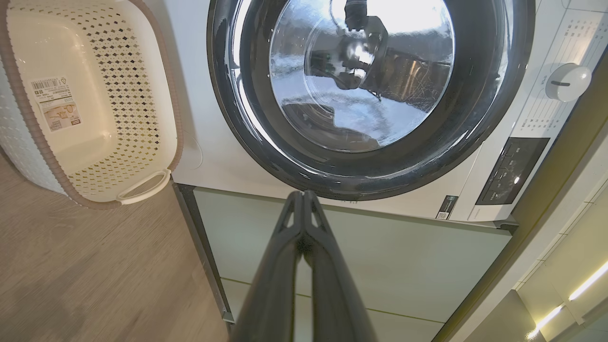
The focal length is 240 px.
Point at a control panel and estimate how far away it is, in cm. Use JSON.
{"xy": [511, 168], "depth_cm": 42.3}
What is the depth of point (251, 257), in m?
0.730
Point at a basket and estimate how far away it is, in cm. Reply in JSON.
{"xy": [118, 95], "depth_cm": 42.9}
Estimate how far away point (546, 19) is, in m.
0.301
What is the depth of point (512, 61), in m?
0.311
